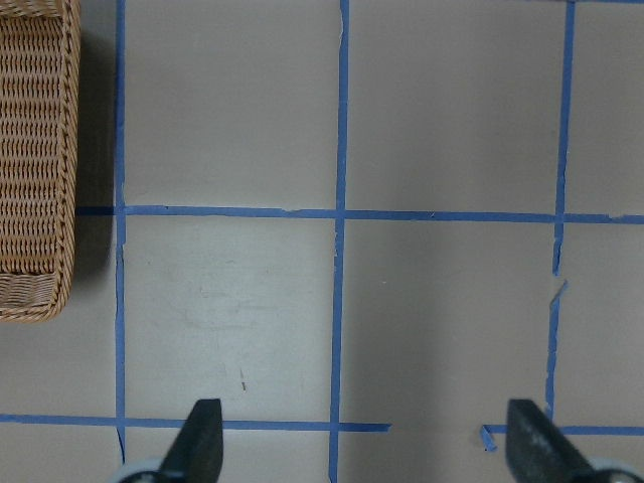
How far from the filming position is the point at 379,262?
515mm

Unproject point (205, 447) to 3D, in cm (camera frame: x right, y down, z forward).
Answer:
(-3.2, 5.6, 12.7)

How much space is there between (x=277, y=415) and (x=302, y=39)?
0.41 m

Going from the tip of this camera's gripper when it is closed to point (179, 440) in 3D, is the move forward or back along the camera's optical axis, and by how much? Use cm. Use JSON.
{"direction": "back", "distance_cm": 4.0}

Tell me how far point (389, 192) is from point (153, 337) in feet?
1.01

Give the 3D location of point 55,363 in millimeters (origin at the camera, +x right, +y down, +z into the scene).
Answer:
(-300, 134, 520)

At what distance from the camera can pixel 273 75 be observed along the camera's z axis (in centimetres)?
50.3

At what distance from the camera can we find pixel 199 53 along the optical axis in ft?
1.65

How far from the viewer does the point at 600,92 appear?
0.51 meters

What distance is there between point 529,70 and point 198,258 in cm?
41.4

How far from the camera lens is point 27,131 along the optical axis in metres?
0.50

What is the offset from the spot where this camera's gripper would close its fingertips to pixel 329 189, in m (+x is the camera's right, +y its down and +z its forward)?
(-0.007, -0.116, 0.350)

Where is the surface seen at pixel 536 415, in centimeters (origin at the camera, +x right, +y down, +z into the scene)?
(5.9, 4.8, 13.1)

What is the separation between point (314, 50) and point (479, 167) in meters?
0.22

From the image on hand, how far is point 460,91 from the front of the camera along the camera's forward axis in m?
0.51

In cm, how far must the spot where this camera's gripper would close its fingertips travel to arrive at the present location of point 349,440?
40.1

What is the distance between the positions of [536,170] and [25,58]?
1.844ft

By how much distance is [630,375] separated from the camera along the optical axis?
0.52 metres

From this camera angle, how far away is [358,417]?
1.721ft

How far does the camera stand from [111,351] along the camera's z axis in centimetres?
51.9

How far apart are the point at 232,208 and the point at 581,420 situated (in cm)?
45.8

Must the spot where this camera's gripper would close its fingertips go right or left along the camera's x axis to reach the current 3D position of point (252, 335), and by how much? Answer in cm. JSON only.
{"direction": "left", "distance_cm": 9.3}
